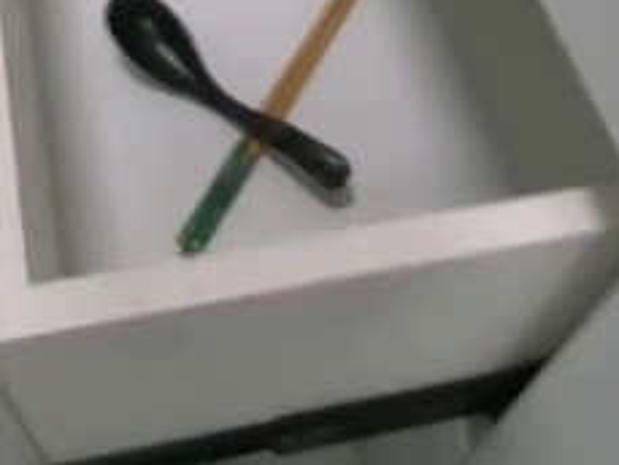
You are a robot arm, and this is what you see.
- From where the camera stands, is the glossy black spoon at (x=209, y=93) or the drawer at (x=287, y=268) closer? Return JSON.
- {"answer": "drawer"}
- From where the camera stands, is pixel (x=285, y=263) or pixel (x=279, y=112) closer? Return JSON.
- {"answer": "pixel (x=285, y=263)"}
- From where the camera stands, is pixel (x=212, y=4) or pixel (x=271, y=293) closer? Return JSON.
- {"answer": "pixel (x=271, y=293)"}
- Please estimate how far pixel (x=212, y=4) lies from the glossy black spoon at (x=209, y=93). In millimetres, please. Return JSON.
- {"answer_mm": 84}
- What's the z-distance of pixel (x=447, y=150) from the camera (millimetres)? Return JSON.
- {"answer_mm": 508}
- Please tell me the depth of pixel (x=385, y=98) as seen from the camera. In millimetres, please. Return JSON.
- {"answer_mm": 526}
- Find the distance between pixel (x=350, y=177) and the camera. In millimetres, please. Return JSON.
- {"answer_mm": 492}
